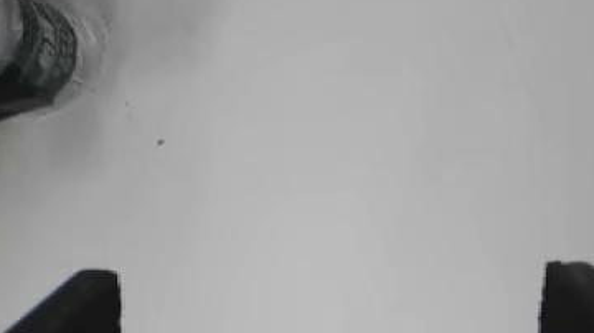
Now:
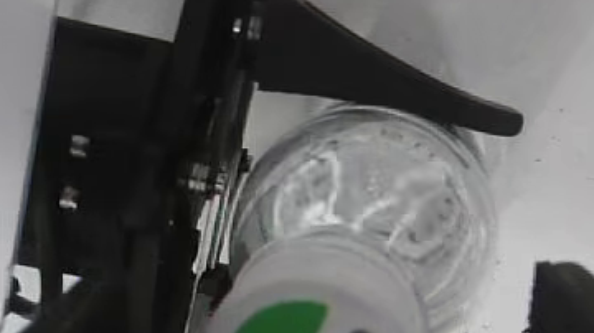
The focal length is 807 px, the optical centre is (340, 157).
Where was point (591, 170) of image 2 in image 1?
[171, 30]
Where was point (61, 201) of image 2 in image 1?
out of view
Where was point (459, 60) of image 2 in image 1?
out of view
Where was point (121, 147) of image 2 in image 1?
out of view
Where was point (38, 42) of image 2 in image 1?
out of view
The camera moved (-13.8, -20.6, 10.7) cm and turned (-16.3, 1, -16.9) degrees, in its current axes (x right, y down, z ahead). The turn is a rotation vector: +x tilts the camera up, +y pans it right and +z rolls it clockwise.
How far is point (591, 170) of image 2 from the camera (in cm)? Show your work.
Same point in image 1: (171, 30)
Lens distortion: small
With the camera's turn undone = (171, 30) rotated by (16.3, -1, 16.9) degrees = (224, -274)
Disparity in y = -274 - 170 = -444 px
Pixels from centre = -274 - 157 = -431 px
Depth = (focal length * move down - pixels from centre * move ahead) / disparity = (807 * (-20.6) - (-431) * 10.7) / (-444) = (-16624.2 - (-4611.7)) / (-444) = -12012.5 / (-444) = 27.1 cm
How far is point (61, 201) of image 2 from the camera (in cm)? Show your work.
Same point in image 1: out of view, so can't triangulate
Estimated depth ~ 18.2 cm
